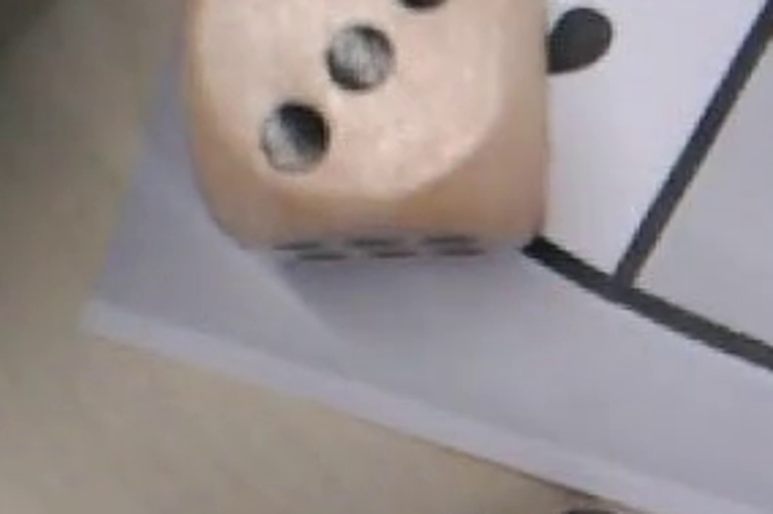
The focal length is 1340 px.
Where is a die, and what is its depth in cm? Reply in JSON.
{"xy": [366, 93], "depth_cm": 10.5}
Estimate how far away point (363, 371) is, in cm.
13.2
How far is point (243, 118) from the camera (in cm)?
10.5
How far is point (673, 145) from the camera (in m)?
0.132
